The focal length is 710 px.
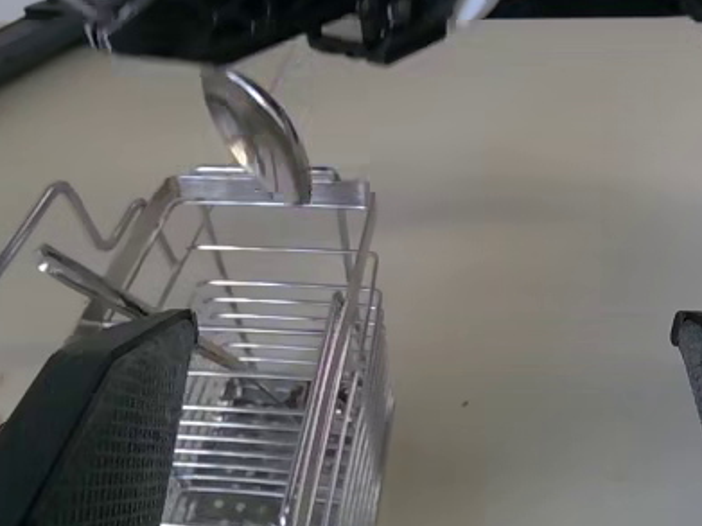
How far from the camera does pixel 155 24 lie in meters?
0.165

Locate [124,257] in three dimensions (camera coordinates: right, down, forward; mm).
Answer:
(-71, -2, 227)

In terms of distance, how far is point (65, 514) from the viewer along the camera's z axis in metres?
0.063

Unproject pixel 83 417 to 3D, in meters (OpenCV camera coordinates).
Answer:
(-0.025, 0.015, 0.067)

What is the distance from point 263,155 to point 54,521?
0.143m

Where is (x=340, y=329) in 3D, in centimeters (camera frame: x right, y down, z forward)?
(-0.3, 1.8, 19.7)

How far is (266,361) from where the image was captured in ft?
1.188

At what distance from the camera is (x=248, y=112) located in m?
0.180

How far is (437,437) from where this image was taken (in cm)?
33.1

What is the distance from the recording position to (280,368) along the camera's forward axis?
359mm

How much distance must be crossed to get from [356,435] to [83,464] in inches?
7.99

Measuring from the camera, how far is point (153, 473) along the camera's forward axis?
0.084 meters

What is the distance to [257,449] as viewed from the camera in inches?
12.52

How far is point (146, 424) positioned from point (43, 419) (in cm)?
1.7

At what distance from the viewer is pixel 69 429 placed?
0.066 meters
